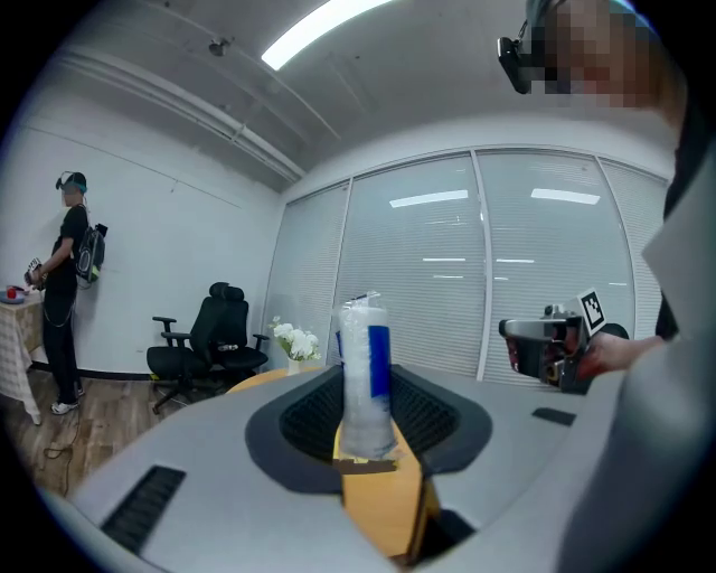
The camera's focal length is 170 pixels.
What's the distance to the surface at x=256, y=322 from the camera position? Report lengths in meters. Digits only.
1.97

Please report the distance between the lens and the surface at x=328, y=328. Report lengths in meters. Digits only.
1.36

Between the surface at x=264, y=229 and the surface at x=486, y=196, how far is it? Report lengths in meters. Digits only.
2.49

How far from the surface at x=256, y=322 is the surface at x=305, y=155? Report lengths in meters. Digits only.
2.56

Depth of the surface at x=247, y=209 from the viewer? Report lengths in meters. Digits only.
1.88

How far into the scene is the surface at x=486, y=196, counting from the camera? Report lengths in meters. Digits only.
0.91

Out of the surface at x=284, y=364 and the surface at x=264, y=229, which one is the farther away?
surface at x=264, y=229

